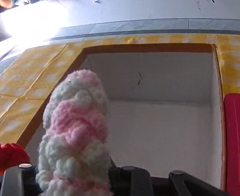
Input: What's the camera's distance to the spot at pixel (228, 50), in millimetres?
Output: Estimated at 485 mm.
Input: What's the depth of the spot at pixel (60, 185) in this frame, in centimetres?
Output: Around 7.5 cm.
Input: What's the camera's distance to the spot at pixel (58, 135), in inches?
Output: Its depth is about 3.3 in.
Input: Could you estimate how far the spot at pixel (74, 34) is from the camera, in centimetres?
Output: I'd estimate 180.6 cm.
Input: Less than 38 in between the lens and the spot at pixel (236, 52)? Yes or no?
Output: Yes.
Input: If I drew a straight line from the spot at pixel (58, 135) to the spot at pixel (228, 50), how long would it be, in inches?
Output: Roughly 19.9 in.
